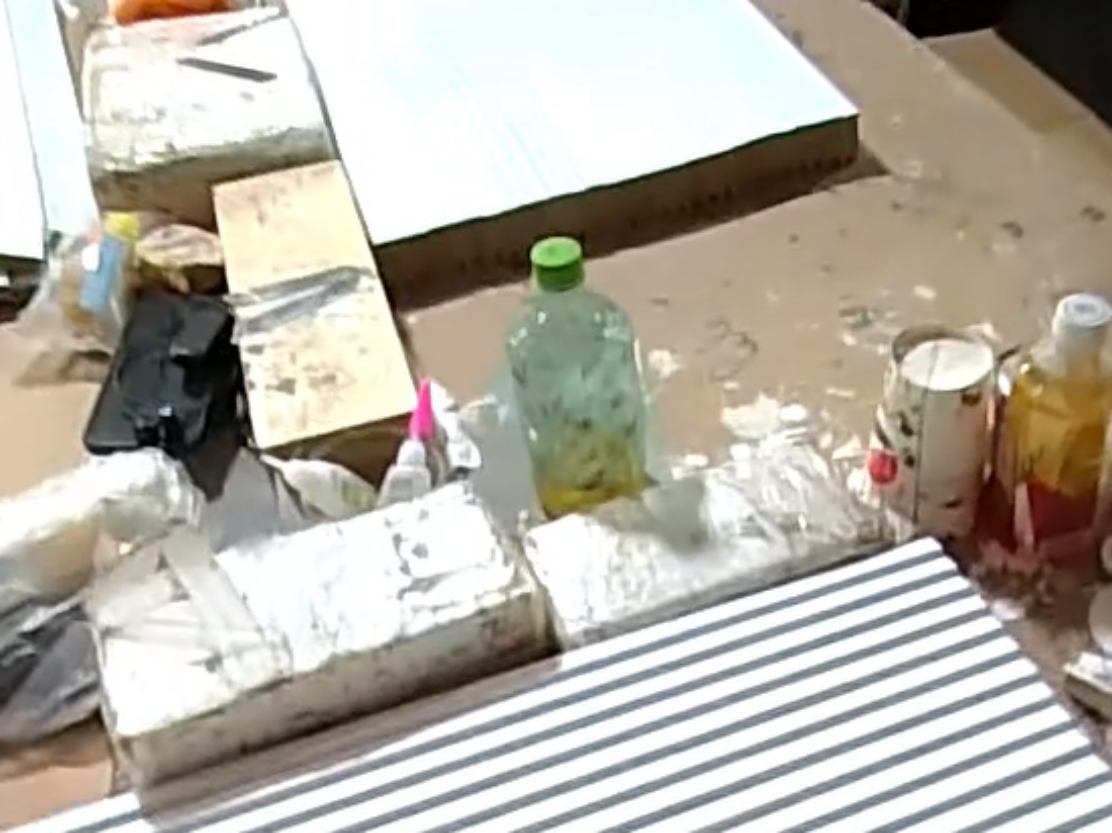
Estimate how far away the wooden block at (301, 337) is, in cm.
92.2
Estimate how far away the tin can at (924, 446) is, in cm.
79.1
